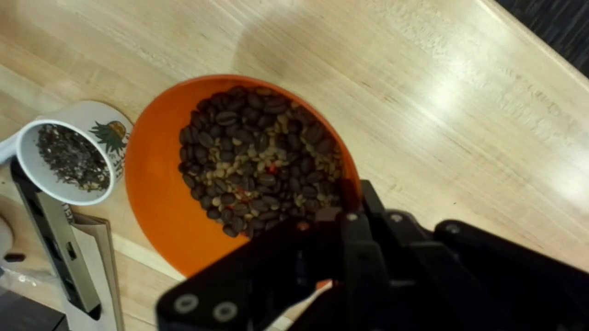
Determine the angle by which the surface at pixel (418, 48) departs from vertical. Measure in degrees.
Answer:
90°
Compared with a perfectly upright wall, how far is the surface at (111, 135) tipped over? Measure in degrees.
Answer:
4°
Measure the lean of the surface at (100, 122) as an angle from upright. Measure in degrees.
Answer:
4°
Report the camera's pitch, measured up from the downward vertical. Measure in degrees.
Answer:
30°
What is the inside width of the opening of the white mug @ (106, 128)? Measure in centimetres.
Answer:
7 centimetres
